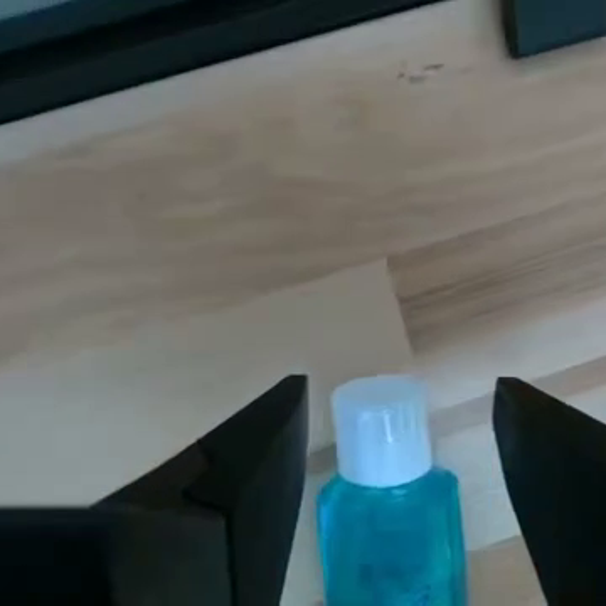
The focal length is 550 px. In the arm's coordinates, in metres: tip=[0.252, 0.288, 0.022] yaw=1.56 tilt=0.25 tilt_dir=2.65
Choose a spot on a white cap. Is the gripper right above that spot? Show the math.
White cap: pixel (377, 403)
Where the gripper would land: (384, 370)
Offset right in the image ≈ -0.003 m
Offset up in the image ≈ -0.004 m
Image right, in the arm's axes = (cos(yaw), sin(yaw)) = (cos(1.56), sin(1.56)) = (0.011, 1.000)
Image up, in the arm's axes = (-sin(yaw), cos(yaw)) = (-1.000, 0.011)
Move = offset right × image right + offset up × image up = -0.003 × (0.011, 1.000) + (-0.004) × (-1.000, 0.011) = (0.004, -0.003) m
Target = tip + move = (0.252, 0.288) + (0.004, -0.003) = (0.256, 0.285) m
Length of the move = √(0.004² + (-0.003)²) = 0.005 m
Lined up (within 0.02 m)? 0.005 < 0.02, so yes
